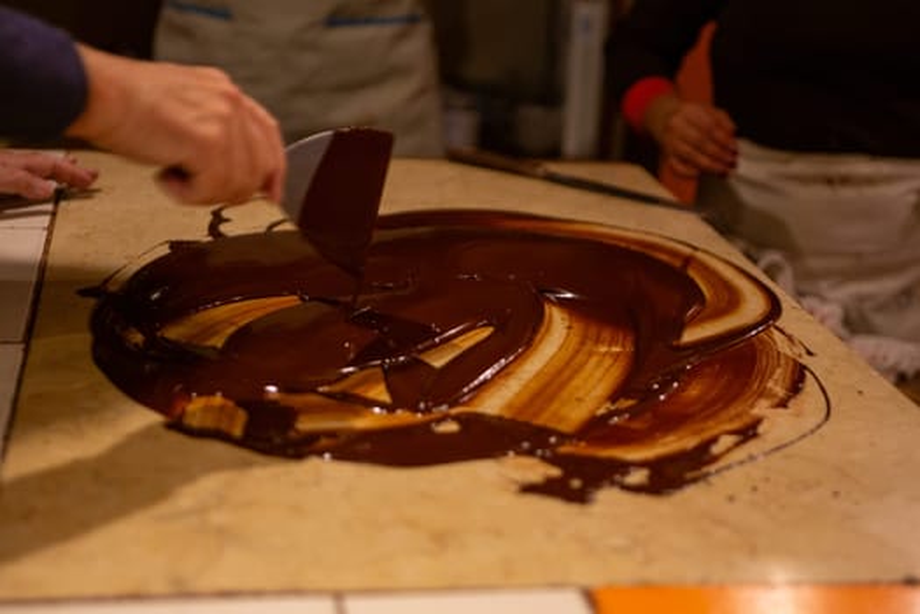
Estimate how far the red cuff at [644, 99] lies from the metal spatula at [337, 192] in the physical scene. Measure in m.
Approximately 0.82 meters.
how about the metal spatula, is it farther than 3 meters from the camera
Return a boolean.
False
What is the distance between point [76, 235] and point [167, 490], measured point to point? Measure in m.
It comes to 0.46 meters.
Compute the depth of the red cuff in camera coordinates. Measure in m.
Close to 1.99 meters.
